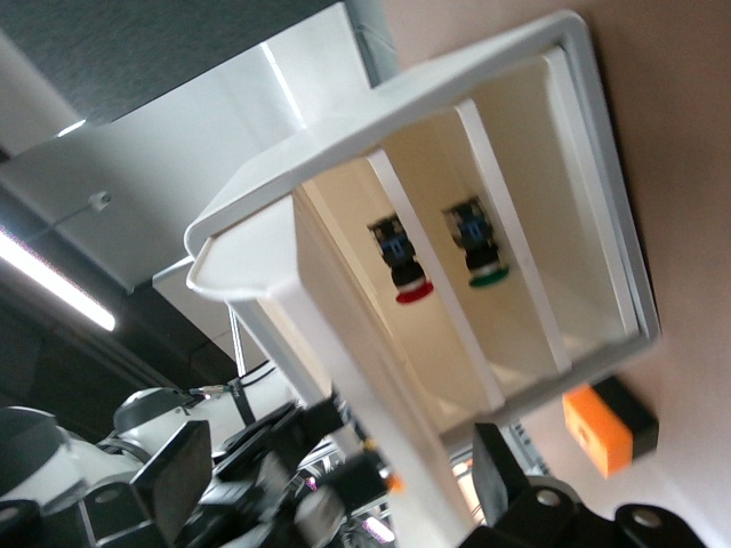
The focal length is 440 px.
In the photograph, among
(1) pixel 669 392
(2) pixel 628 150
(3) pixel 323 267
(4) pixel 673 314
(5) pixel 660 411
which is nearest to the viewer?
(3) pixel 323 267

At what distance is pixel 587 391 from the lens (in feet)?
1.705

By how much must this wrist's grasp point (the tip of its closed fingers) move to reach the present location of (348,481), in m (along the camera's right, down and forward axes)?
(-0.004, 0.080, 0.146)

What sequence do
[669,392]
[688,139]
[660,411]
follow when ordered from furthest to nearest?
[660,411] → [669,392] → [688,139]

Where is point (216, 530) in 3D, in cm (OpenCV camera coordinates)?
(-8.3, 13.7, 23.9)

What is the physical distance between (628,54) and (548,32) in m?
0.049

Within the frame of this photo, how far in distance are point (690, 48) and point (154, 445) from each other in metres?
0.547

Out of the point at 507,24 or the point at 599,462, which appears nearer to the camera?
the point at 507,24

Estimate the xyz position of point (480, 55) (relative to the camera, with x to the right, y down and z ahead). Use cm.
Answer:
(7.2, -14.5, 28.6)

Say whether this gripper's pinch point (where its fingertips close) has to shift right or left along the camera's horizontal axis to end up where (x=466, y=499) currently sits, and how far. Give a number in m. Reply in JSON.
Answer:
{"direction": "right", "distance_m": 0.071}

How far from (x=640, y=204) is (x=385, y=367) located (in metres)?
0.230

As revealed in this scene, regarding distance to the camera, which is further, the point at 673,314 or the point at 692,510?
the point at 692,510

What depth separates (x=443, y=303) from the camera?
34.2 centimetres

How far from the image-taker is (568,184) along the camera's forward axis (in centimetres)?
36.0

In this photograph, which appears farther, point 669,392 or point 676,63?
point 669,392

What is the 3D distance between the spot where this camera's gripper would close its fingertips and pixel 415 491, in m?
0.063

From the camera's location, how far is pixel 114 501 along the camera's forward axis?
104mm

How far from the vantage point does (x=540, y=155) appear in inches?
14.63

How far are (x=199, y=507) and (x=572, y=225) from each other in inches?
13.95

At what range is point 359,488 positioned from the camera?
12.18 inches

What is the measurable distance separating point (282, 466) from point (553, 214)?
1.029ft

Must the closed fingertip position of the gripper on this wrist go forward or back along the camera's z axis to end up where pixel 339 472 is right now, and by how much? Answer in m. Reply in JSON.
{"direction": "forward", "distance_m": 0.149}

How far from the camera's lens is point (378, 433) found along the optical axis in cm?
18.3

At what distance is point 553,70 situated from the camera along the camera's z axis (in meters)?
0.291

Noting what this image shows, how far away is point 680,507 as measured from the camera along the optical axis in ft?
1.708

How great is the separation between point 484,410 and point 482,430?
275 millimetres

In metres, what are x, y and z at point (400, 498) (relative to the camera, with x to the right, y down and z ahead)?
(0.021, 0.145, 0.291)
